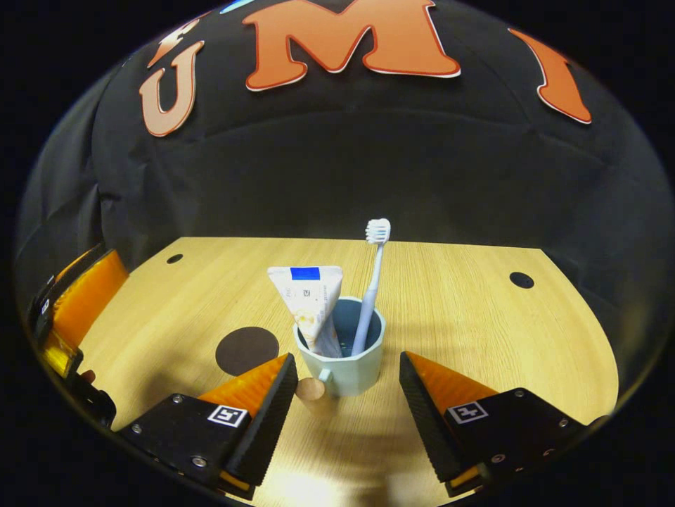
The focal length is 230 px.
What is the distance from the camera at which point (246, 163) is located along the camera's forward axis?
424 millimetres

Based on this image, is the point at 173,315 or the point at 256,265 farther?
the point at 256,265

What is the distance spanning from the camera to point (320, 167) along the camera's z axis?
16.31 inches

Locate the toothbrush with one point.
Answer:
(372, 282)

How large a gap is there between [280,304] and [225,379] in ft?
0.552

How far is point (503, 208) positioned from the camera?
0.368 m

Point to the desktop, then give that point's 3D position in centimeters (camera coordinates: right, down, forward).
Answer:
[489,332], at (21.5, 12.4, 24.8)

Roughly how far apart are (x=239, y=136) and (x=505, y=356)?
24.63 inches

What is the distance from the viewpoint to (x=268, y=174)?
44.0 centimetres

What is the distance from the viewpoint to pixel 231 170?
1.456ft

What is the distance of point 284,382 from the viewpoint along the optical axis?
0.108 meters

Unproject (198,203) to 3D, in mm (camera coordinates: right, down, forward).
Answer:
(-398, -164, 546)

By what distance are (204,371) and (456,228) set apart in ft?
1.799

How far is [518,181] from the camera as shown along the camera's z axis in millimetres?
314

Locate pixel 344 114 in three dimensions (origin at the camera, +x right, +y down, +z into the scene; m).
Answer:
(0.011, -0.274, 0.324)

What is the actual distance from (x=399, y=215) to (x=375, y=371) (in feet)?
1.182

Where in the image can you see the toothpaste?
(309, 303)

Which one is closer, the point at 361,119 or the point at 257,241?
the point at 361,119

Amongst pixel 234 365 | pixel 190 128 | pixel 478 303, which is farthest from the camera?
pixel 190 128

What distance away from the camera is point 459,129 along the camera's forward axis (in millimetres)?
288
